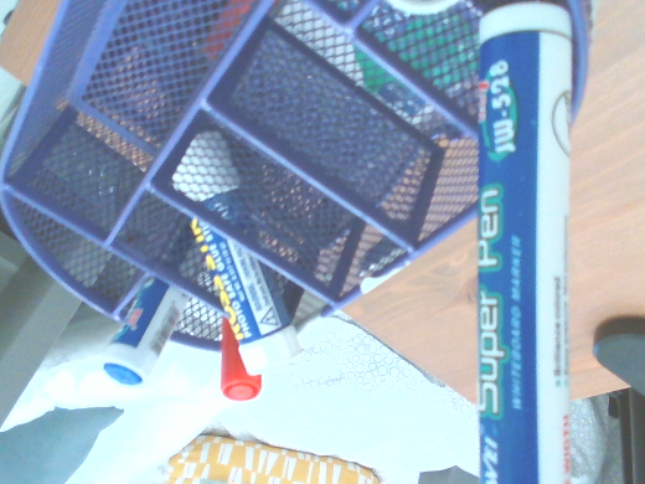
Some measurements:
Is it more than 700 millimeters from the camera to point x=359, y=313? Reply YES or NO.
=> NO.
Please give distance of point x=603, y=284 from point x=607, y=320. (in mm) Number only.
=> 30
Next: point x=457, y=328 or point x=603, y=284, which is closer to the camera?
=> point x=603, y=284
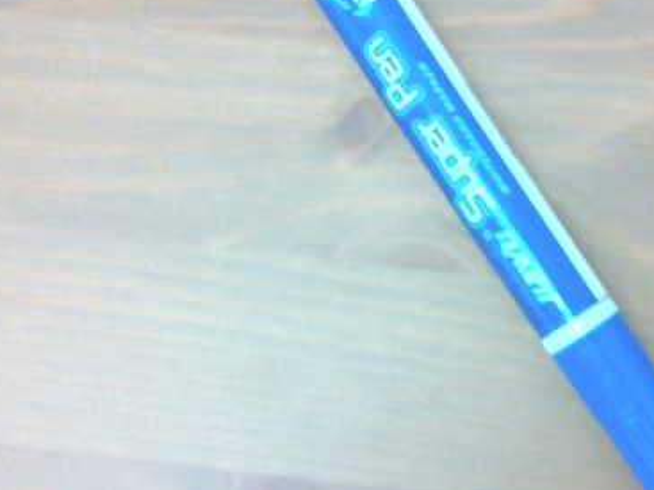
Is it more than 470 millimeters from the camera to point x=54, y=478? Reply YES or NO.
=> NO.
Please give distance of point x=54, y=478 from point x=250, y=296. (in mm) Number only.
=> 54
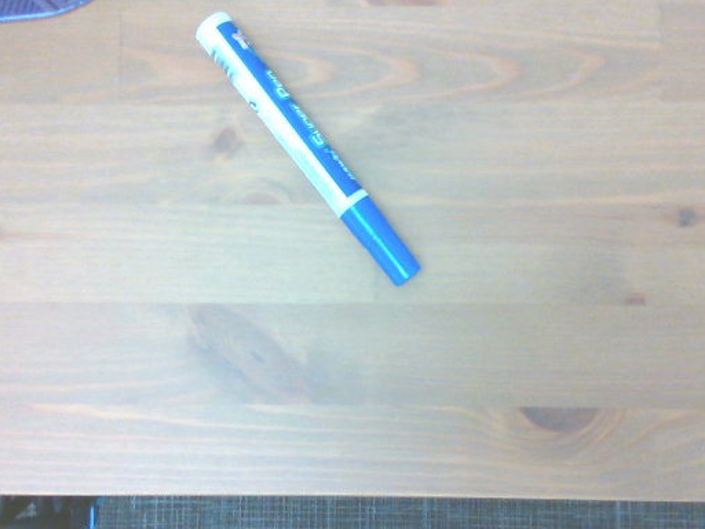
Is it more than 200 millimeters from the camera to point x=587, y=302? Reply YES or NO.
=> YES.
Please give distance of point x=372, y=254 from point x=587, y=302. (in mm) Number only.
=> 98
